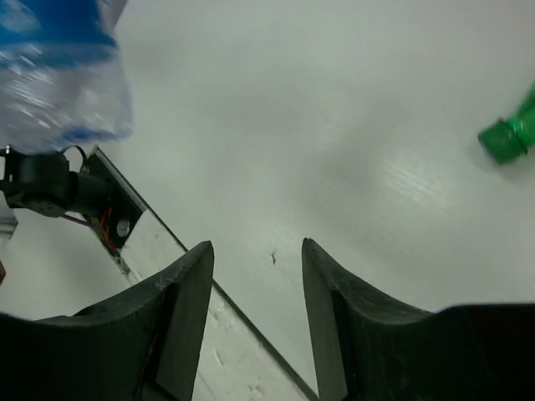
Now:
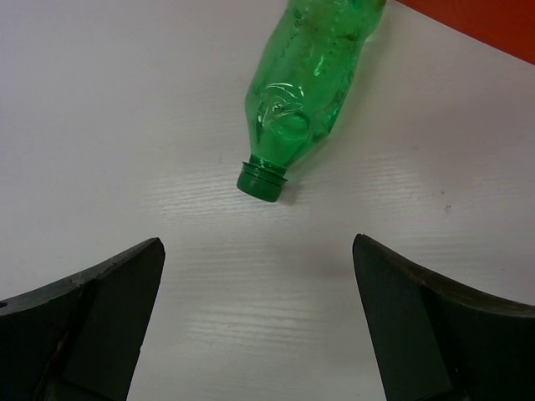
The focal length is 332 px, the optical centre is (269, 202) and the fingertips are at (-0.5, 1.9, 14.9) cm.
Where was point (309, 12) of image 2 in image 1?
out of view
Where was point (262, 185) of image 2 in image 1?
[503, 147]
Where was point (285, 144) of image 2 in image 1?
out of view
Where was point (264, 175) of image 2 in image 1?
[513, 140]
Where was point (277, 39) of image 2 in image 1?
out of view
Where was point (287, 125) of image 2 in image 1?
out of view
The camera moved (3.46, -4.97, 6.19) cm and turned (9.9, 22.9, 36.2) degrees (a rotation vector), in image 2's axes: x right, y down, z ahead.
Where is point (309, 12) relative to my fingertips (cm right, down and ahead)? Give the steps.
Match in image 1: out of view, so can't triangulate
Depth ~ 20.3 cm
Right of the camera ~ 2.5 cm
Down from the camera ~ -11.8 cm
From the fingertips = (right, down, depth) - fingertips = (2.5, -11.8, 20.3) - (-0.5, 1.9, 14.9) = (3.0, -13.7, 5.4) cm
Is that point where the fingertips would close? no
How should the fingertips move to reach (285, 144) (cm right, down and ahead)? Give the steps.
Match in image 1: out of view, so can't triangulate
Depth ~ 20.9 cm
Right of the camera = (x - centre x) * depth / focal length = (285 - 269) * 20.9 / 332 = 1.0 cm
Down from the camera = (y - centre y) * depth / focal length = (144 - 202) * 20.9 / 332 = -3.7 cm
From the fingertips = (right, down, depth) - fingertips = (1.0, -3.7, 20.9) - (-0.5, 1.9, 14.9) = (1.5, -5.6, 6.0) cm
Is that point where the fingertips would close? no
